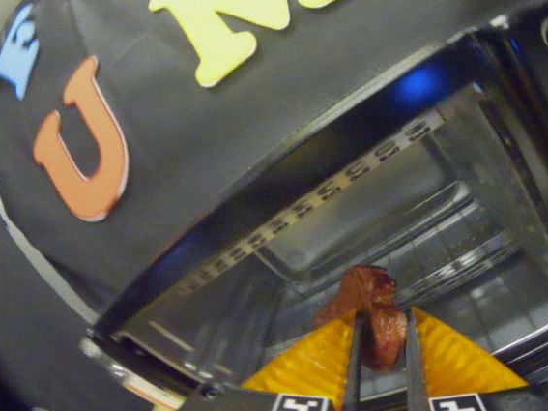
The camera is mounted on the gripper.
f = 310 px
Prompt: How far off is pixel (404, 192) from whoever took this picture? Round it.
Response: approximately 30 cm

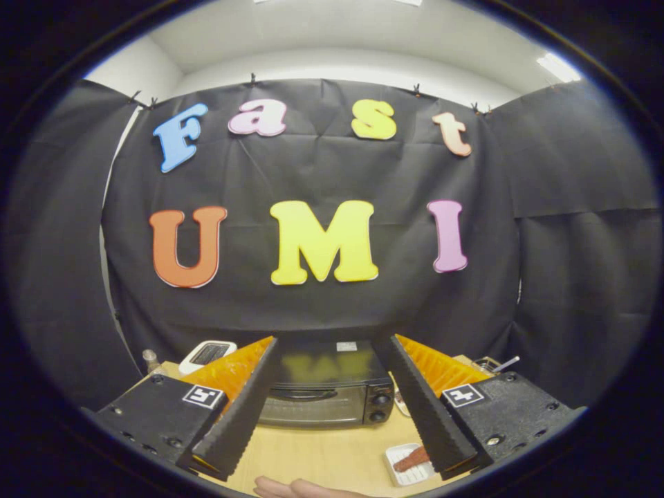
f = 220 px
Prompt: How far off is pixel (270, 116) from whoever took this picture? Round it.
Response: approximately 71 cm

